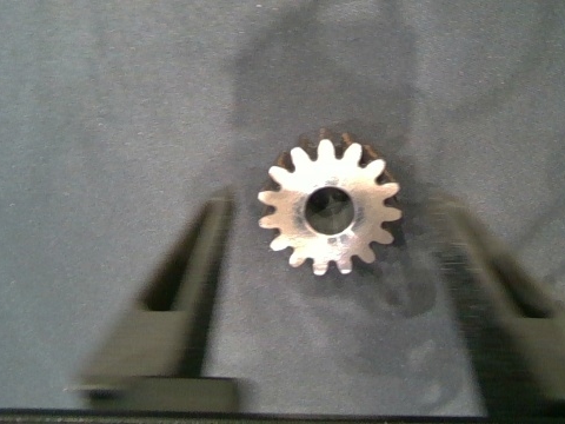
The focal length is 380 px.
[request] Is the spot at pixel [321, 344] nearer the camera than the smaller gear seen at [331, 217], or is it the reverse?
[reply] smaller gear seen at [331, 217]
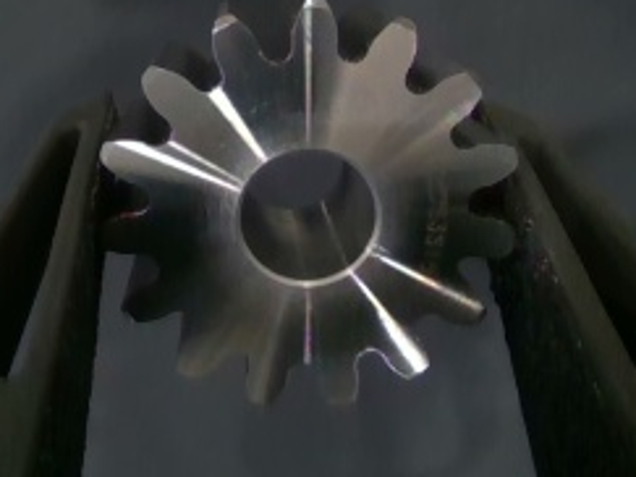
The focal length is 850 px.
[request] Is the spot at pixel [174, 444] nearer the camera than the spot at pixel [569, 208], or is it the reverse?
[reply] spot at pixel [569, 208]
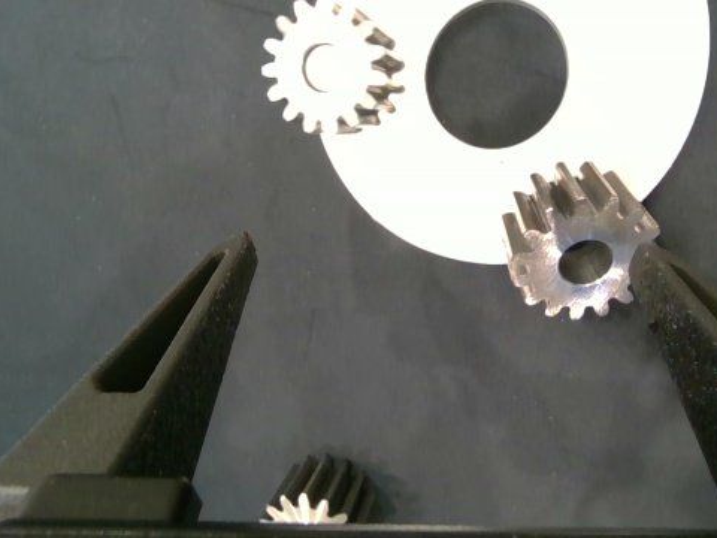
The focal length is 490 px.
[request] Is the disc seen at [643, 103] nearer the camera than the spot at pixel [493, 465], or is it the reverse?
[reply] disc seen at [643, 103]
